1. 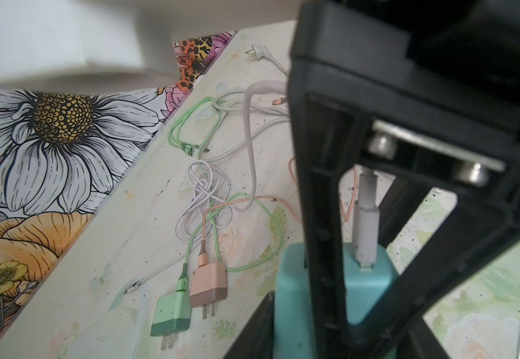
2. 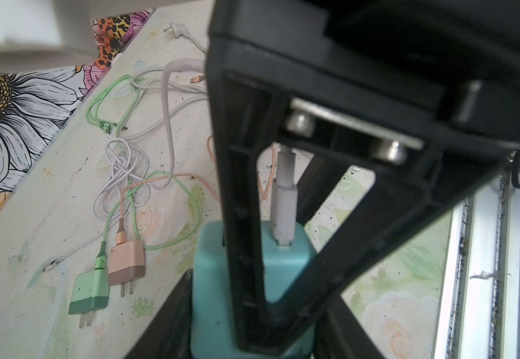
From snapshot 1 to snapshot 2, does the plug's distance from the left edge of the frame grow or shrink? Shrink
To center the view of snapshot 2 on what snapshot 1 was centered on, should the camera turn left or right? Left
